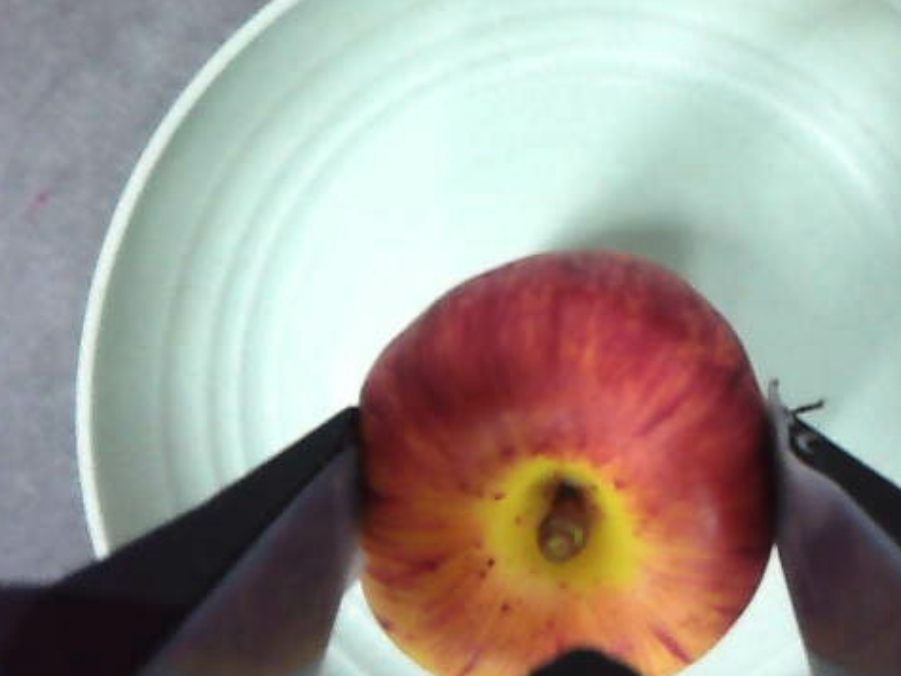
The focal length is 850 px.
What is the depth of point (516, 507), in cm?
11.5
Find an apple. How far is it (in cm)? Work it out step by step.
Location: (566, 450)
Endpoints: (365, 477), (769, 473)
Apparent span = √((769 − 365)² + (477 − 473)²) = 404 px
Real span ≈ 5.6 cm
Distance = focal length × real span / apparent span = 850 × 5.6 / 404 = 11.8 cm
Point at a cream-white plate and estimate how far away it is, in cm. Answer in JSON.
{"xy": [662, 78], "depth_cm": 18.9}
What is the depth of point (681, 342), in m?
0.12
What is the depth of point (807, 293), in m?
0.19
